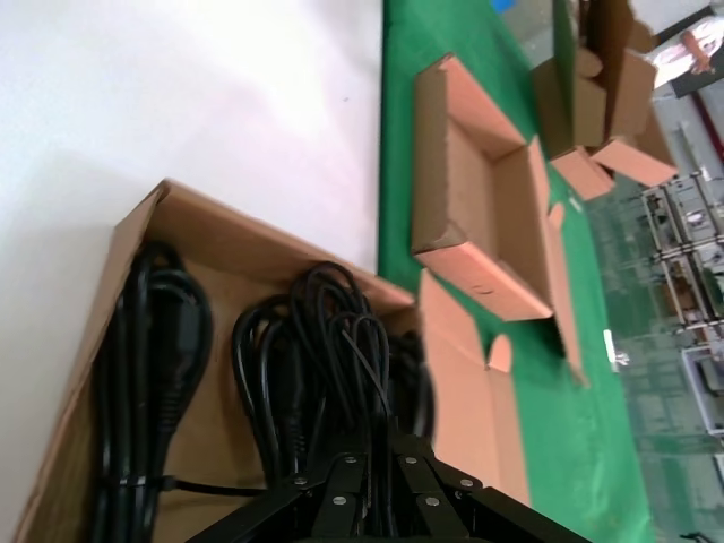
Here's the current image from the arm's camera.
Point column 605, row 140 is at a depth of 792 mm.
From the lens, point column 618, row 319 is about 3193 mm away.
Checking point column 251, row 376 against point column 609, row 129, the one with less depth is point column 251, row 376.
